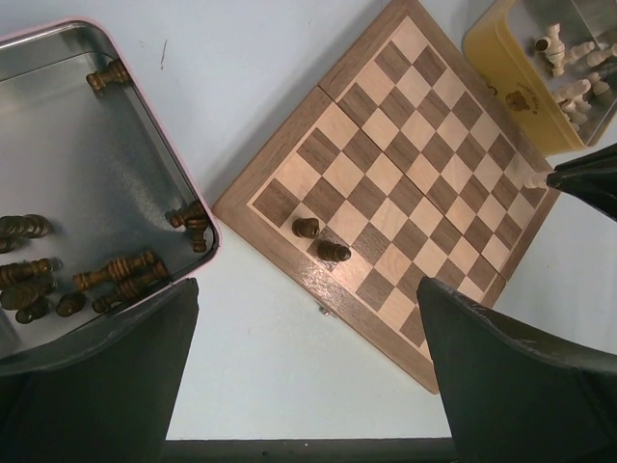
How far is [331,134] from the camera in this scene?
1.081 feet

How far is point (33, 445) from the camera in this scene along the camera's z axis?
0.065 meters

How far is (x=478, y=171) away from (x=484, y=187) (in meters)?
0.018

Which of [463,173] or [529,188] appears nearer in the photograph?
[463,173]

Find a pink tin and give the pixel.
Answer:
(183, 183)

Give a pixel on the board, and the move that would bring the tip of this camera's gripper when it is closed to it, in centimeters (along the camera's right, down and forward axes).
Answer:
(406, 165), offset (9.1, -8.3, 20.7)

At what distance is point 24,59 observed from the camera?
0.252 meters

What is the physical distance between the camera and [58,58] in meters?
0.268

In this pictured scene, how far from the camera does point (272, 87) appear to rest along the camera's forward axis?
1.101 ft

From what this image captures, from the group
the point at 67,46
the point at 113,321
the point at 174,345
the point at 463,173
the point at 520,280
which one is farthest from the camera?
the point at 520,280

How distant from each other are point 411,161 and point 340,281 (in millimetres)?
133

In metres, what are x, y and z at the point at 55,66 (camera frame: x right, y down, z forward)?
(-0.188, -0.123, 0.273)

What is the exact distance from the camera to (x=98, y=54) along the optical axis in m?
0.279

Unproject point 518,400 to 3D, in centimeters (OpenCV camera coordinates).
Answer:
(4.2, 3.4, 7.7)

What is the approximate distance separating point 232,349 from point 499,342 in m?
0.278

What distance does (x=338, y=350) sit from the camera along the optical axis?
0.362m

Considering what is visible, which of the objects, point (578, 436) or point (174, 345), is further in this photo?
point (174, 345)

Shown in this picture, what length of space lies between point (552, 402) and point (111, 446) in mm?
93

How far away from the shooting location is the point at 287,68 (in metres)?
0.341
